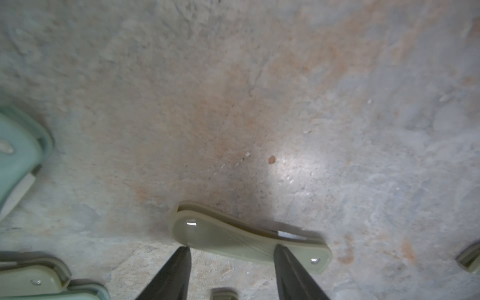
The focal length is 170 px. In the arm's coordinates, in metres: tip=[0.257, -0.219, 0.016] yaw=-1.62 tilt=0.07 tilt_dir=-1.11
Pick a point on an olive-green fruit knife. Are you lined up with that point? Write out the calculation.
Olive-green fruit knife: at (233, 236)
Going straight down, the gripper lands at: (234, 252)
Error right in the picture ≈ 0.000 m
Error up in the picture ≈ 0.012 m
Picture right, in the arm's axes = (cos(yaw), sin(yaw)) = (cos(-1.62), sin(-1.62)) = (-0.049, -0.999)
Picture up, in the arm's axes = (-sin(yaw), cos(yaw)) = (0.999, -0.049)
Move = error right × picture right + error up × picture up = 0.000 × (-0.049, -0.999) + 0.012 × (0.999, -0.049) = (0.012, -0.001) m
Target = tip + move = (0.257, -0.219) + (0.012, -0.001) = (0.269, -0.220) m
Length of the move = √(0.012² + (-0.001)²) = 0.012 m
Lined up (within 0.02 m)? 0.012 < 0.02, so yes
